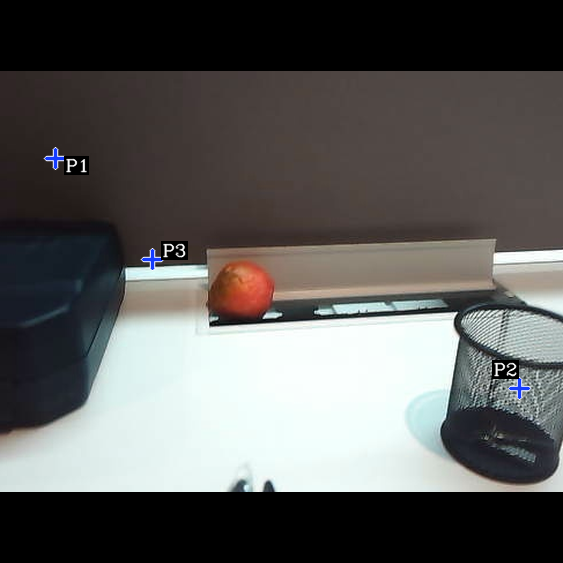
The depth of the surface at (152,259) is 65.2 centimeters.
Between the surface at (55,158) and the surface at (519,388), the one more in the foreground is the surface at (519,388).
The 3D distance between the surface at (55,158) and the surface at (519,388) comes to 51.2 centimeters.
